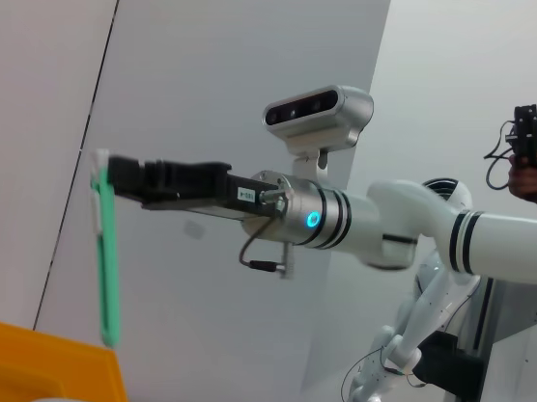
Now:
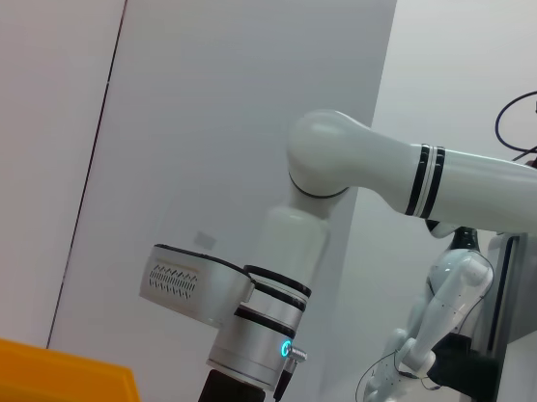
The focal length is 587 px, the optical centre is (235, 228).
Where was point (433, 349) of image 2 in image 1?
[419, 346]
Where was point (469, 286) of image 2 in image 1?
[457, 285]
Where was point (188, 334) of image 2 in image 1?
[175, 321]
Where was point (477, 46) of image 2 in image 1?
[473, 47]
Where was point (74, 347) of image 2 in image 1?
[60, 331]
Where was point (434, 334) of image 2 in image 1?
[420, 331]
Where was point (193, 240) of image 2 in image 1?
[182, 228]
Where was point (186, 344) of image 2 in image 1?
[172, 332]
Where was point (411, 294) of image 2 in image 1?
[400, 292]
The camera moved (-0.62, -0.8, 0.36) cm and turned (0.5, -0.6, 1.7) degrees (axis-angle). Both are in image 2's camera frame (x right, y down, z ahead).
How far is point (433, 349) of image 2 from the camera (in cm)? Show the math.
Same point in image 1: (419, 346)
Lens distortion: small
Without the rotation = (419, 346) rotated by (-0.5, 0.6, -1.7) degrees = (430, 346)
Shift in x = 430 - 433 = -3 px, too small to triangulate
Estimated depth ≈ 186.0 cm
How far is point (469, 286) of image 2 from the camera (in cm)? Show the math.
Same point in image 1: (457, 285)
Lens distortion: small
Without the rotation = (457, 285) rotated by (-0.5, 0.6, -1.7) degrees = (466, 284)
Shift in x = 466 - 469 = -3 px, too small to triangulate
Estimated depth ≈ 175.6 cm
